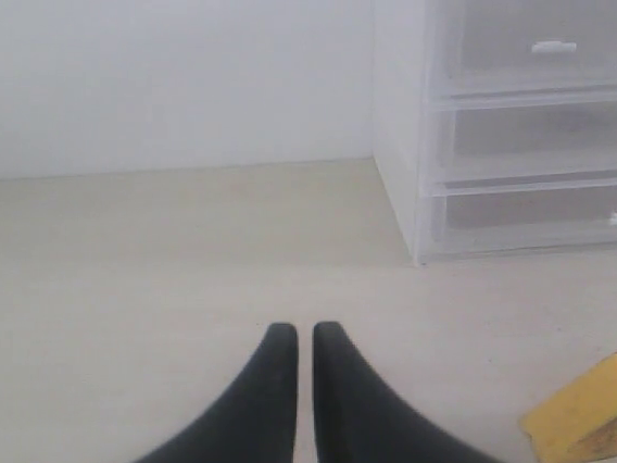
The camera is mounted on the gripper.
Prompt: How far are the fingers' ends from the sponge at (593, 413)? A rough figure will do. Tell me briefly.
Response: Around 25cm to the sponge at (593, 413).

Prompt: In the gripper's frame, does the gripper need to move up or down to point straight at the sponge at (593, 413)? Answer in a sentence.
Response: Go down.

